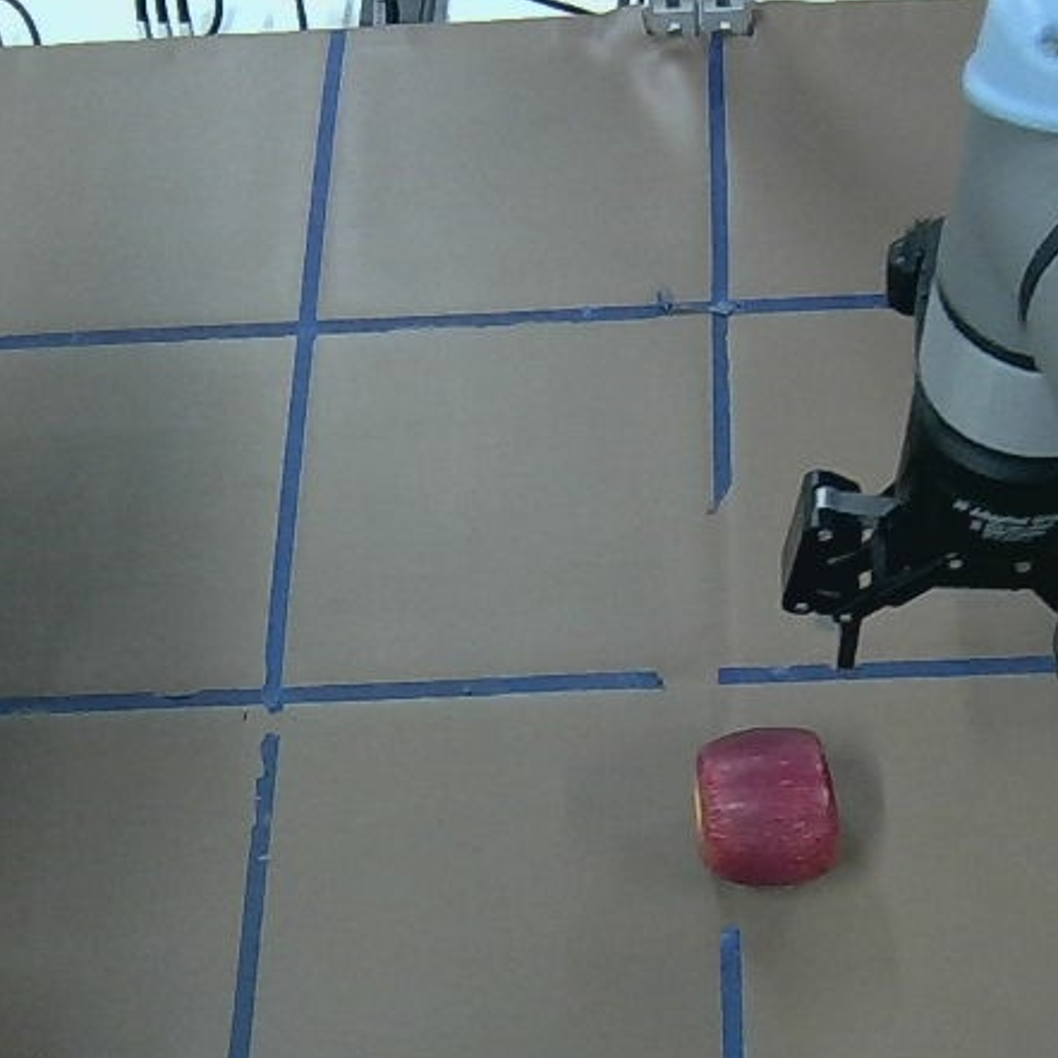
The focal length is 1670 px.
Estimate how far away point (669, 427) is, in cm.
94.8
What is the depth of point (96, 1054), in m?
0.820
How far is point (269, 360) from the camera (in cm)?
98.3
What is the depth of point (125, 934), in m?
0.841
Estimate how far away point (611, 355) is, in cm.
97.3
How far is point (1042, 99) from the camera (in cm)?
42.9
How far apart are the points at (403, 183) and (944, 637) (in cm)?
45.1
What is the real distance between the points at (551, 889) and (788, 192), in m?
0.456
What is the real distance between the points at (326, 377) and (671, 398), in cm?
20.5
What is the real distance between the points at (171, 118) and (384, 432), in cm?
29.1
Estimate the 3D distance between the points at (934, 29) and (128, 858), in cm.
70.1
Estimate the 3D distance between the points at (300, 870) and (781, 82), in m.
0.573
